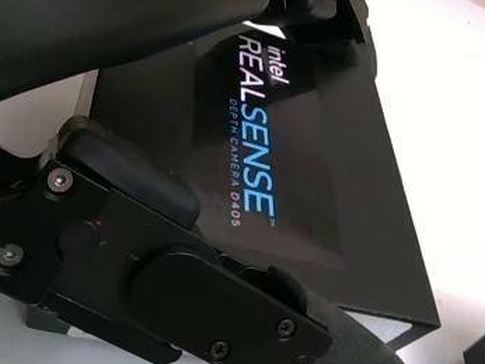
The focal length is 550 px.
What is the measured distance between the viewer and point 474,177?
0.845ft

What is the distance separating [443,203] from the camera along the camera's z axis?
0.757 feet

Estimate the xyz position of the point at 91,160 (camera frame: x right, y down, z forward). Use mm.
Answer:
(-22, -3, 79)

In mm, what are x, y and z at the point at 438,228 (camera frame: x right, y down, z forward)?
(75, 18, 218)

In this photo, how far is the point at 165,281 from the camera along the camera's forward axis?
0.278 ft

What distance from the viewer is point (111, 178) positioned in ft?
0.266

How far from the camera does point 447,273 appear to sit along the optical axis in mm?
202

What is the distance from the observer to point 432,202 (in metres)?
0.228

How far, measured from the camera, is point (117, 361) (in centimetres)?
12.8

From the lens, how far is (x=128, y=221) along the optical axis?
8.2cm

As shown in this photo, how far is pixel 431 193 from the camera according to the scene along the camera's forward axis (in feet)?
0.760

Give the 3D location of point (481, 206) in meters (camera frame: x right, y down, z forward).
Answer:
(0.103, 0.010, 0.242)
